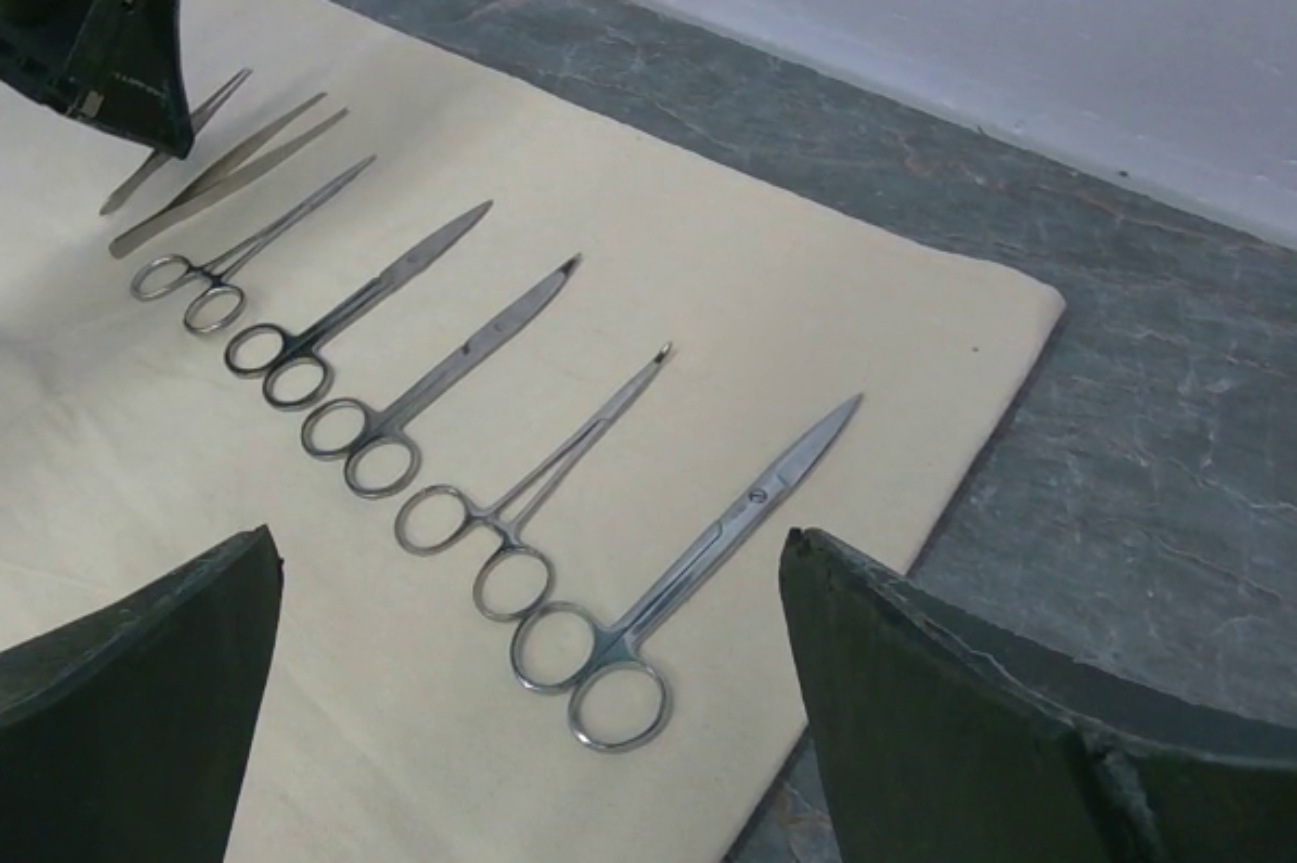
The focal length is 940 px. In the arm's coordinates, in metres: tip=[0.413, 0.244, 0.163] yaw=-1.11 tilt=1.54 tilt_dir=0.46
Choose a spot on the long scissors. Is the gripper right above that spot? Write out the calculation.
Long scissors: pixel (296, 356)
Spot straight below the gripper: (564, 811)
Error right in the image: about -0.104 m
Error up in the image: about 0.178 m
Image right, in the arm's axes = (cos(yaw), sin(yaw)) = (cos(-1.11), sin(-1.11)) = (0.445, -0.896)
Image up, in the arm's axes = (-sin(yaw), cos(yaw)) = (0.896, 0.445)
Move = error right * image right + error up * image up = -0.104 * (0.445, -0.896) + 0.178 * (0.896, 0.445) = (0.113, 0.172) m
Goal = tip + move = (0.413, 0.244) + (0.113, 0.172) = (0.526, 0.416) m
Length of the move = sqrt(0.113^2 + 0.172^2) = 0.206 m
Lined up (within 0.02 m)? 0.206 >= 0.02, so no
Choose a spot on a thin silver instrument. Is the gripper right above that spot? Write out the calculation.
Thin silver instrument: pixel (168, 274)
Spot straight below the gripper: (564, 811)
Error right in the image: about -0.170 m
Error up in the image: about 0.232 m
Image right, in the arm's axes = (cos(yaw), sin(yaw)) = (cos(-1.11), sin(-1.11)) = (0.445, -0.896)
Image up, in the arm's axes = (-sin(yaw), cos(yaw)) = (0.896, 0.445)
Move = error right * image right + error up * image up = -0.170 * (0.445, -0.896) + 0.232 * (0.896, 0.445) = (0.132, 0.256) m
Goal = tip + move = (0.413, 0.244) + (0.132, 0.256) = (0.545, 0.500) m
Length of the move = sqrt(0.132^2 + 0.256^2) = 0.288 m
Lined up (within 0.02 m)? 0.288 >= 0.02, so no
